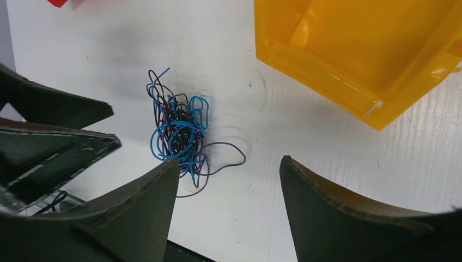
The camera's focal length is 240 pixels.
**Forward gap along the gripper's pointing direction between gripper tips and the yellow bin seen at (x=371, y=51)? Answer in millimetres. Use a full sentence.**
Projected onto the approach axis, the distance from the fingertips to the yellow bin seen at (x=371, y=51) comes to 96 millimetres.

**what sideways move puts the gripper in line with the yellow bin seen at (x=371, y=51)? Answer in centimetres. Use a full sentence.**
The lateral shift required before the jaws line up with the yellow bin seen at (x=371, y=51) is 11.9 centimetres to the right.

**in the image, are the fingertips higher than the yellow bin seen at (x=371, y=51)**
No.

